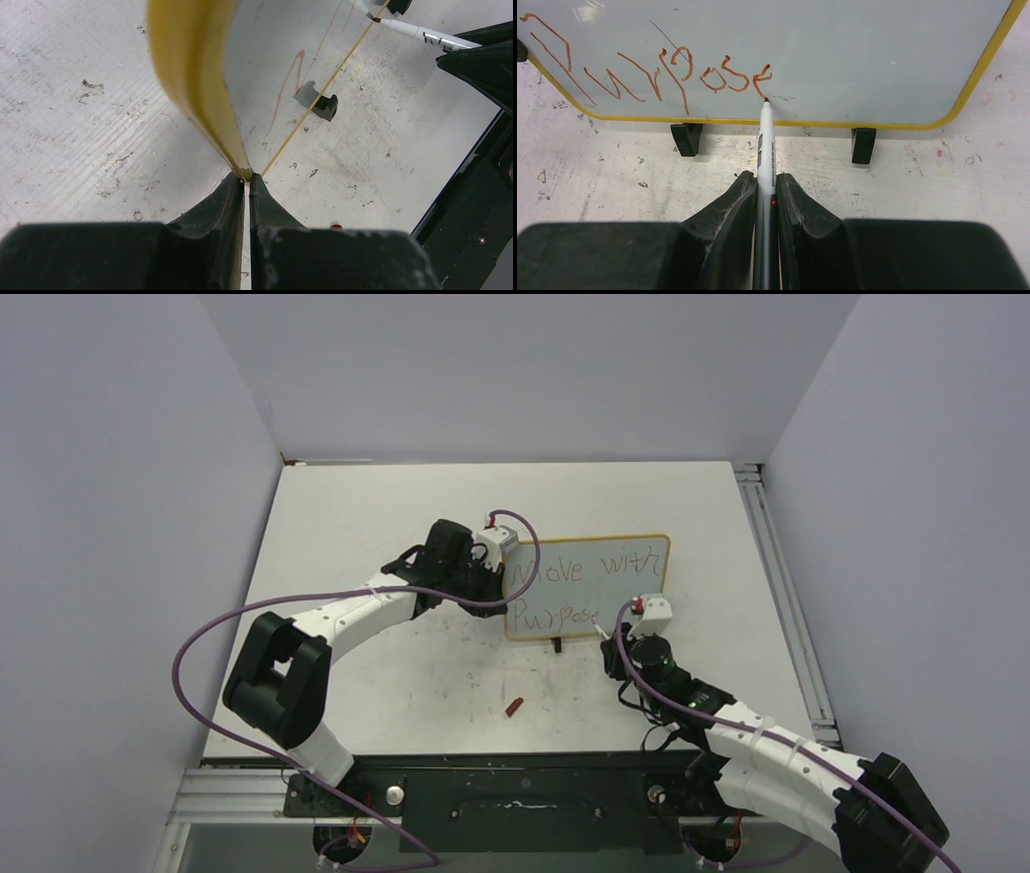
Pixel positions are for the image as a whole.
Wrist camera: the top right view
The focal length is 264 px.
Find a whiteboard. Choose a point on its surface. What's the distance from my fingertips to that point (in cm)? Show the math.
Where the fingertips would meet: pixel (766, 176), depth ≈ 14.9 cm
Whiteboard: pixel (880, 54), depth ≈ 14.0 cm
Ahead = object depth - fingertip depth = 14.0 - 14.9 = -0.9 cm
Right of the fingertips ≈ 6.1 cm
Down from the fingertips ≈ -6.6 cm
Distance = sqrt(ahead^2 + right^2 + down^2) = sqrt((-0.9)^2 + 6.1^2 + (-6.6)^2) = 9.0 cm
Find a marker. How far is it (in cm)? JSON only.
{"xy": [767, 145], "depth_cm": 14.7}
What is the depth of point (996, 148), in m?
0.184
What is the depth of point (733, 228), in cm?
6.9
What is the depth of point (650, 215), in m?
0.233
